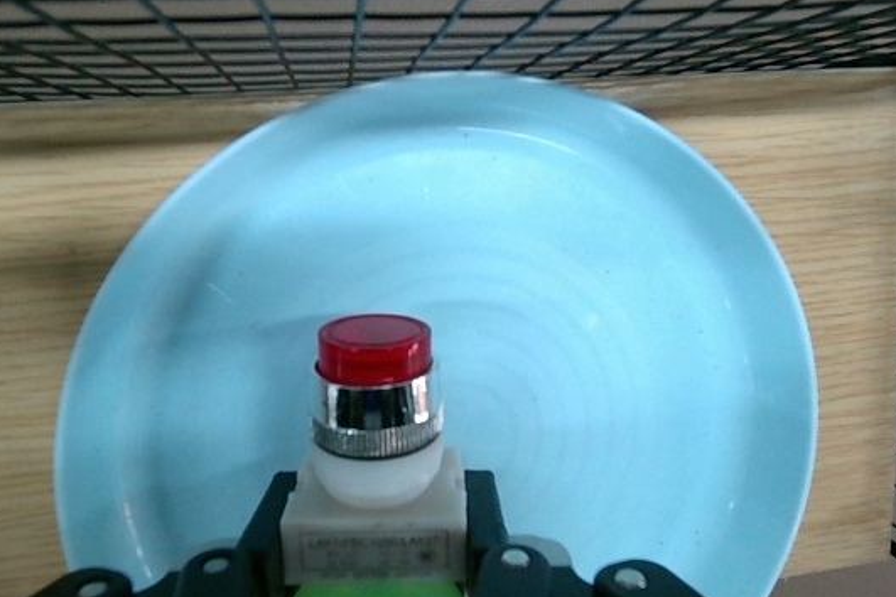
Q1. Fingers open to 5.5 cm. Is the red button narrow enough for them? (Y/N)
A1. Y

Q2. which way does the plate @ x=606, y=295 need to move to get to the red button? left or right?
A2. left

